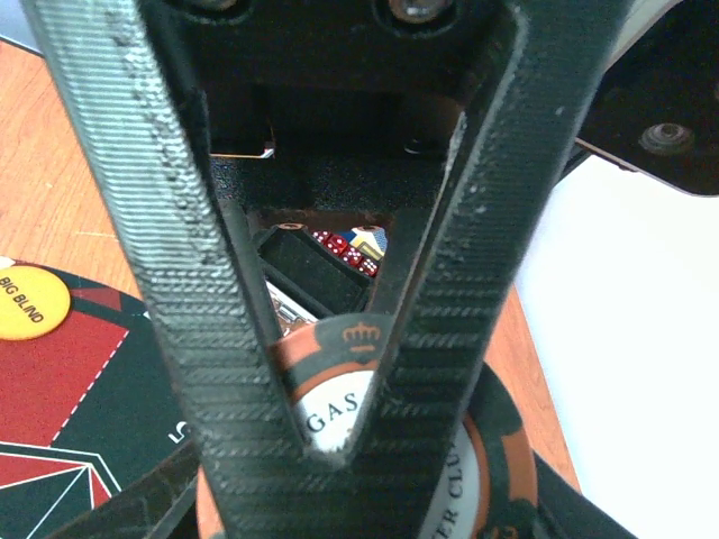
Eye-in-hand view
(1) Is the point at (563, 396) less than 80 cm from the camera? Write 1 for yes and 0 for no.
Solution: 1
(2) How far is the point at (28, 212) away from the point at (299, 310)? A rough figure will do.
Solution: Just about 19 cm.
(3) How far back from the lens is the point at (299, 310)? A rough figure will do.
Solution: Approximately 33 cm.
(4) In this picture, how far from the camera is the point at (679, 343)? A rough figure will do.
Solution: Approximately 41 cm.
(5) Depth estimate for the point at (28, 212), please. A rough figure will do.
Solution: That's 29 cm.
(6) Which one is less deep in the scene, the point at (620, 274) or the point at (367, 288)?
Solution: Pretty sure it's the point at (367, 288).
